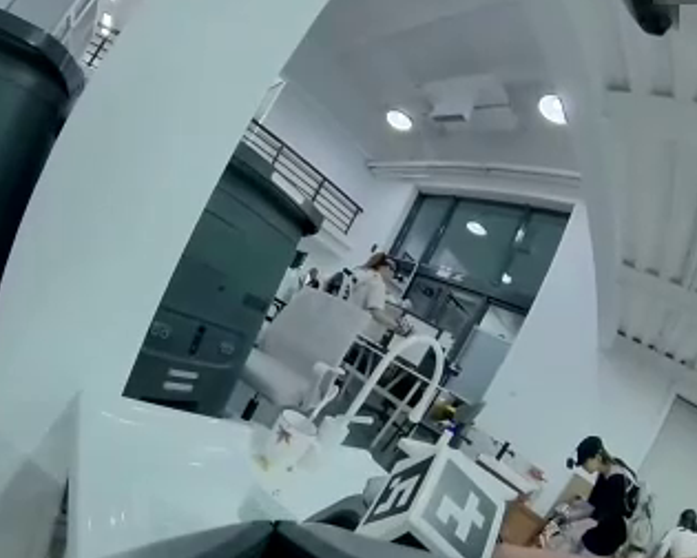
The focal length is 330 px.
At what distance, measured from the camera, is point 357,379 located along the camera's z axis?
3686mm

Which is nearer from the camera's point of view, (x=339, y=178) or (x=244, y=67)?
(x=244, y=67)

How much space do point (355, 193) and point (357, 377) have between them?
205.45 inches

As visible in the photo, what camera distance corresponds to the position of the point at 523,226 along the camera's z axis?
19.895 feet

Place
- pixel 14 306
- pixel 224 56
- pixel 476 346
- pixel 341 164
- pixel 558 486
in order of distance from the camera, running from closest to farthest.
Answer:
pixel 14 306 < pixel 224 56 < pixel 558 486 < pixel 476 346 < pixel 341 164

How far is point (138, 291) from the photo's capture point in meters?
0.404

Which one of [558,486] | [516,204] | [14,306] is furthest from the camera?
[516,204]

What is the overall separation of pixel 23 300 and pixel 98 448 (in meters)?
0.220

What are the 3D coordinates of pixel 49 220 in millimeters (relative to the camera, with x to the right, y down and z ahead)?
(-353, -94, 313)

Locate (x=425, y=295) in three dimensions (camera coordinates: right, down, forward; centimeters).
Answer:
(149.9, 29.7, 662.7)

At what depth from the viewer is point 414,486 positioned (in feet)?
0.599

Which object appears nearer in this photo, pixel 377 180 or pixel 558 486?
pixel 558 486

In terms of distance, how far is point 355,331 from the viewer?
1.617 m

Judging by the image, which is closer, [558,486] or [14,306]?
[14,306]

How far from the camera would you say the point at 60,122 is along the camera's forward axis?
575 millimetres

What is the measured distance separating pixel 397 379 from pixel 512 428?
2.596 metres

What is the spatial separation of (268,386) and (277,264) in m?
0.572

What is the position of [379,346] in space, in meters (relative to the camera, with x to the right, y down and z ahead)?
(0.313, 0.646, 3.249)

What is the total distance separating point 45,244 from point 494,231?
6855 millimetres

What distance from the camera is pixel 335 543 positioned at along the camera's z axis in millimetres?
74

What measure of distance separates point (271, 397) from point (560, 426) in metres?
4.691

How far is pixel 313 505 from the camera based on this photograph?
0.504m

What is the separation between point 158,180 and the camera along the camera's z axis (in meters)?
0.397
